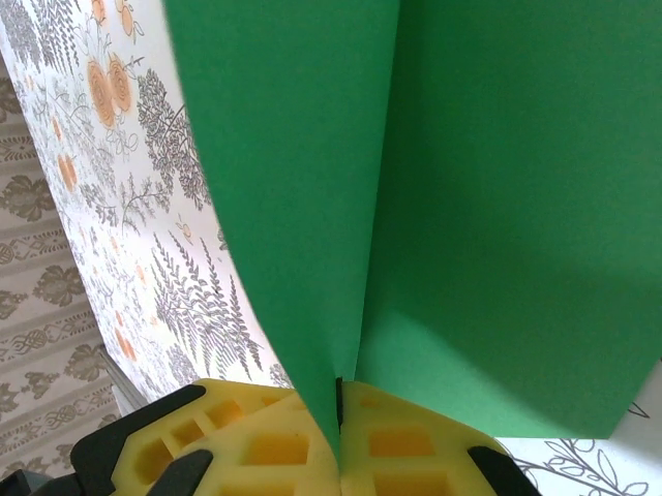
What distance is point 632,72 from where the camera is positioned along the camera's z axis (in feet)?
0.197

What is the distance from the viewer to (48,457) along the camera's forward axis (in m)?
0.652

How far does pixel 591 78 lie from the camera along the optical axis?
64mm

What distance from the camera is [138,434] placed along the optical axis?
4.56 inches

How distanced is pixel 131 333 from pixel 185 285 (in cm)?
22.0

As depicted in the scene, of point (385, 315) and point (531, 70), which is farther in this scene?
point (385, 315)

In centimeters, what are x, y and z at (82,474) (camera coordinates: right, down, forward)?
(-6.7, 6.0, 10.6)

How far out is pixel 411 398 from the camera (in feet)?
0.381

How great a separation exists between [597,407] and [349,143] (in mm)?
72

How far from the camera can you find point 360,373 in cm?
12.9

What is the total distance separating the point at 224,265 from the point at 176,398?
0.245ft

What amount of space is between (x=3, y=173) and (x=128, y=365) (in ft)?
1.108

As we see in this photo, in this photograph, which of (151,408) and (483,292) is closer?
(483,292)

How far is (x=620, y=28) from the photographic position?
0.060 metres

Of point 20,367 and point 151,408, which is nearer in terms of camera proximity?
point 151,408

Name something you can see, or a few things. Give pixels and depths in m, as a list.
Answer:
- paper [465, 206]: 0.087 m

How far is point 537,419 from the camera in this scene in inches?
3.56

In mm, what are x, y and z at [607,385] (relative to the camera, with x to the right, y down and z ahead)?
(53, 27, 77)
